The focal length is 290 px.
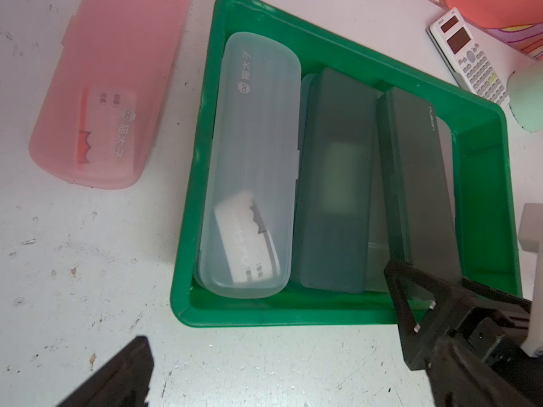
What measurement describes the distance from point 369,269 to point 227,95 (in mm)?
196

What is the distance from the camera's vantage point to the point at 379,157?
294 millimetres

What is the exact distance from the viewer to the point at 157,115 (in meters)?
0.250

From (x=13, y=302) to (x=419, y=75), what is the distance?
1.319ft

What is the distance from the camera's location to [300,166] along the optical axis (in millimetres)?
271

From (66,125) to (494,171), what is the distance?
0.456m

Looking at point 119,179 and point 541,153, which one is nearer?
point 119,179

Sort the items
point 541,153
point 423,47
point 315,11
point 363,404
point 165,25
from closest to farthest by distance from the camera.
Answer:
point 165,25, point 363,404, point 315,11, point 423,47, point 541,153

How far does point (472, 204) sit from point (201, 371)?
0.369 m

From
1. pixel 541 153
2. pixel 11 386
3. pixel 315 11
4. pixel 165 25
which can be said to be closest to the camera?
pixel 11 386

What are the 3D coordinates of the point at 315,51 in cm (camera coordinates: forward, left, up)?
(27.5, -4.3, 14.0)

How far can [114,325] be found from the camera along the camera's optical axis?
23.4 centimetres

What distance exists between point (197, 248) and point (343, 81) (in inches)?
8.03

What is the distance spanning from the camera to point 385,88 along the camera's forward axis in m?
0.317

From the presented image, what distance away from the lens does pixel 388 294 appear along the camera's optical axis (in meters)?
0.273

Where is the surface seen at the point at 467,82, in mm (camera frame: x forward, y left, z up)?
(409, -294, 170)

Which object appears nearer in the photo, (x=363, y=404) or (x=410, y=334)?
(x=410, y=334)

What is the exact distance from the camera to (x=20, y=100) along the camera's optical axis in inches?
9.11

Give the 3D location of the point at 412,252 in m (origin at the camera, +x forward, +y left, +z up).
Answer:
(0.277, -0.139, -0.044)

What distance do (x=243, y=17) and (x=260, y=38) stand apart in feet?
0.075

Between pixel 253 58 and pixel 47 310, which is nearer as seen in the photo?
pixel 47 310

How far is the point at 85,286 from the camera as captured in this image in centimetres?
23.1

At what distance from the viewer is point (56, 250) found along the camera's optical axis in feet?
0.746
